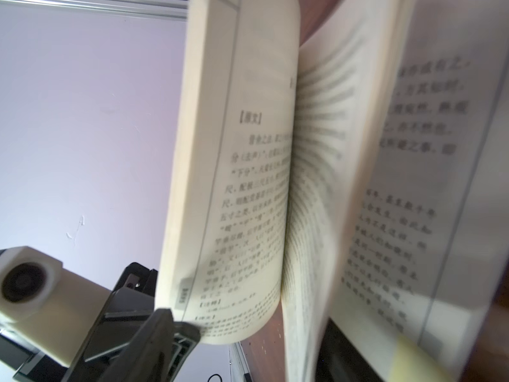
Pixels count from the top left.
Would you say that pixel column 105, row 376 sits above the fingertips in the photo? no
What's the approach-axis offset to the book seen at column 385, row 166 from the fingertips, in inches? 1.2 in
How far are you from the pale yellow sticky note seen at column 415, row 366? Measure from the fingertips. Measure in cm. 7.5 cm
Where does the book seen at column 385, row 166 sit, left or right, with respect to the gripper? right
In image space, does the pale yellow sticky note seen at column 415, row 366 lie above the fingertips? no
